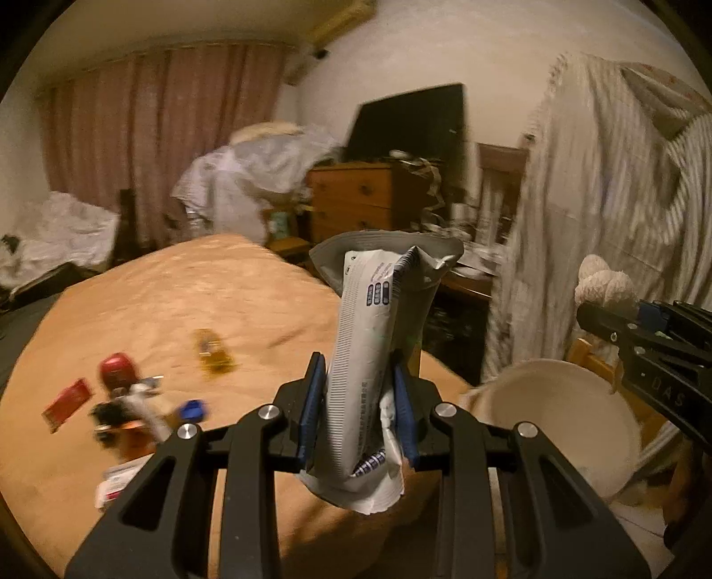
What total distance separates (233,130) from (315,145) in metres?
0.96

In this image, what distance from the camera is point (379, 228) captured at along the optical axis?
50.50 inches

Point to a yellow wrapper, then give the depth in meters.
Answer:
(212, 352), 0.375 meters

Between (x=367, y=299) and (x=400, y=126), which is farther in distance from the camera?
(x=400, y=126)

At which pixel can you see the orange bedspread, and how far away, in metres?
[178,312], 0.564 metres

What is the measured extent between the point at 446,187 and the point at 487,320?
0.85 metres

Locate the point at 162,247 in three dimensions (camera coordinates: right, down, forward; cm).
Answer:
(-176.3, -40.3, 195.8)

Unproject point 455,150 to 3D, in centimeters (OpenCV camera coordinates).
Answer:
(50.7, -73.9, 121.8)

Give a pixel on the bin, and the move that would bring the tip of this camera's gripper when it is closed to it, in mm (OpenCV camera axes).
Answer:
(552, 423), offset (335, 192, 208)

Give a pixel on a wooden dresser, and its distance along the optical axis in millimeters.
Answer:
[356, 201], 1370 millimeters

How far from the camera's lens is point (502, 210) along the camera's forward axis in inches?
41.24

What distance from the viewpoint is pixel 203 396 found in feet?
1.09

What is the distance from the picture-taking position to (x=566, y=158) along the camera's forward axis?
511mm

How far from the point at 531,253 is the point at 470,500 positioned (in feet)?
2.53

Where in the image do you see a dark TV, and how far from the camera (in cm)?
(405, 120), 131.0 cm

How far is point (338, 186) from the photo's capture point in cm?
147.3

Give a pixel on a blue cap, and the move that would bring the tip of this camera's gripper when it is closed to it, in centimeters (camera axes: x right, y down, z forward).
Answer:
(192, 410), offset (-22.6, 12.6, 16.4)

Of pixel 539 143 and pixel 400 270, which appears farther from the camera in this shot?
pixel 539 143

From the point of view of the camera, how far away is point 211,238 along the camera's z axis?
1203 millimetres

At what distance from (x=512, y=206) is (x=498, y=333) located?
1.981ft

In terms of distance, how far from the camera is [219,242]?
1.11 meters

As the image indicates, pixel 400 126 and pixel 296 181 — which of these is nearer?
pixel 400 126

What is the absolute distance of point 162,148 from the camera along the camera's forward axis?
1670mm
